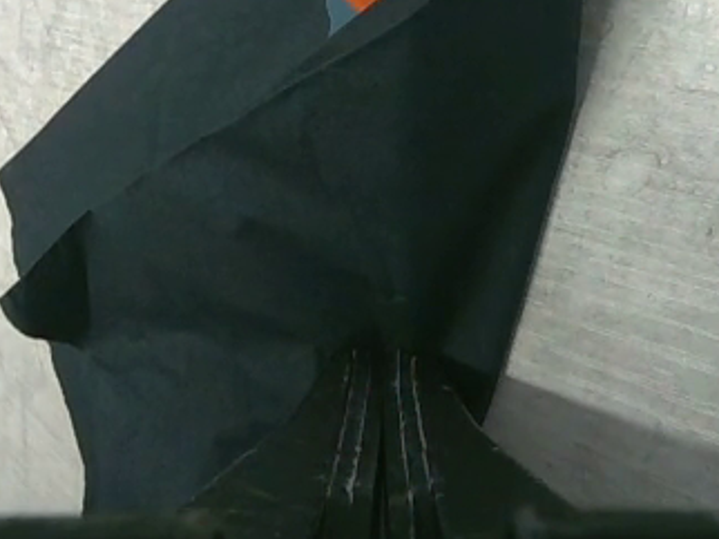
Query: How far back from the lens is the spot at [452, 133]?
Result: 124 mm
Query: Can you estimate how far the spot at [445, 452] is from the spot at [391, 260]?
Result: 46 mm
Query: I'd like to know which is nearer the camera: the spot at [282, 265] or the spot at [644, 495].
Result: the spot at [644, 495]
Query: Please give distance of the spot at [282, 265] from the spot at [563, 126].
Result: 51 mm
Query: Could you figure out which of the spot at [563, 126] and the spot at [445, 452] is farther away?
Result: the spot at [563, 126]
Query: What's the camera depth reading for the spot at [382, 417]?
Result: 118 mm
